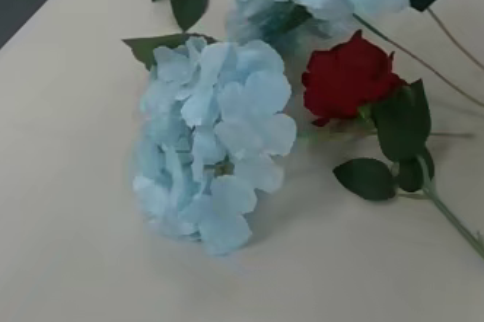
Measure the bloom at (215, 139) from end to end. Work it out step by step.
Physical size: about 15.0 cm
Opposite edges: (205, 244), (226, 42)
Size in pixels = sqrt((226 - 205)^2 + (244 - 42)^2) = 203 px
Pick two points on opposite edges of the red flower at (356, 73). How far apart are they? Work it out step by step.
Physical size: about 8.3 cm
Opposite edges: (303, 99), (392, 57)
Size in pixels = sqrt((392 - 303)^2 + (99 - 57)^2) = 98 px
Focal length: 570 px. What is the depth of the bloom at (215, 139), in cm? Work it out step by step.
Depth = focal length * physical size / size in pixels = 570 * 15.0 / 203 = 42.1 cm
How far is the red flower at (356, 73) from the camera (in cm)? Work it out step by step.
Depth = focal length * physical size / size in pixels = 570 * 8.3 / 98 = 48.3 cm
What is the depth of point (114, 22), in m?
0.591
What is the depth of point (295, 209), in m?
0.465
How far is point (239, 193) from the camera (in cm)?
41.1
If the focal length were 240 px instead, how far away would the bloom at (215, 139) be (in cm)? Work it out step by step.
Depth = focal length * physical size / size in pixels = 240 * 15.0 / 203 = 17.7 cm
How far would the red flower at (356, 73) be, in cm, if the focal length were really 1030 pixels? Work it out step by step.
Depth = focal length * physical size / size in pixels = 1030 * 8.3 / 98 = 87.2 cm
